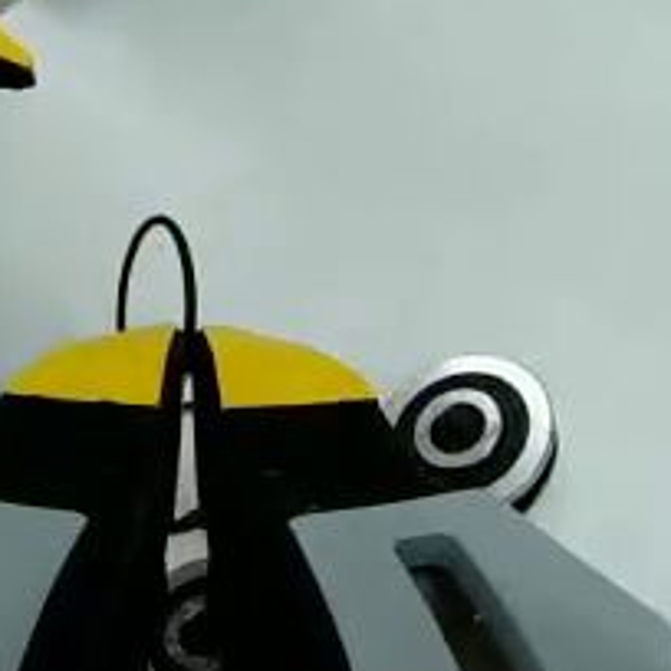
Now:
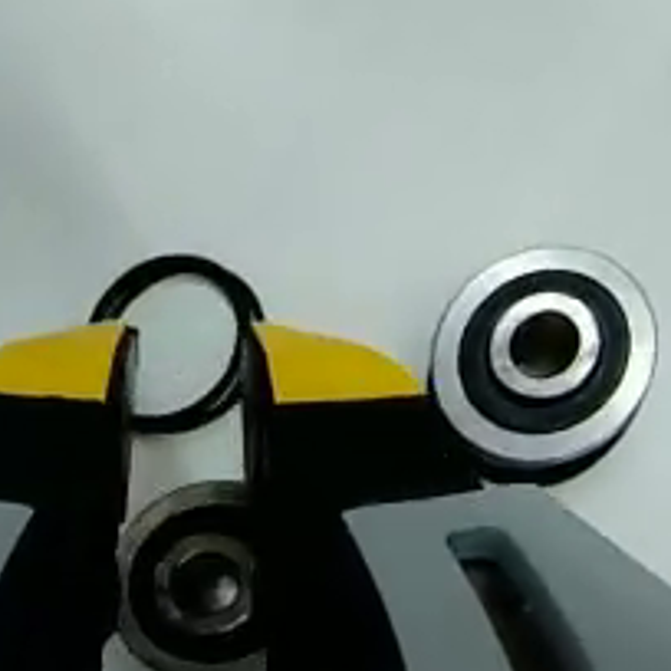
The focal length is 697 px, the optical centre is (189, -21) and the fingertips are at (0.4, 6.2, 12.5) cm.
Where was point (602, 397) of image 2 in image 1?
[507, 464]
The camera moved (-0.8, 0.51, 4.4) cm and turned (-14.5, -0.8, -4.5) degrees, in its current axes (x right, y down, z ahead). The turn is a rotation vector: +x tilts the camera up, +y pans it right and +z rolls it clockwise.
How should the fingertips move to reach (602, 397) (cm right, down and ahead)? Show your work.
In image 1: (507, 464)
Lens distortion: too large to triangulate
Depth ≈ 8.6 cm
Right of the camera ≈ 6.9 cm
Down from the camera ≈ 7.0 cm
From the fingertips = (right, down, depth) − fingertips = (6.9, 7.0, 8.6) − (0.4, 6.2, 12.5) = (6.5, 0.8, -3.9) cm
If I closed now, would that point be between the fingertips? no
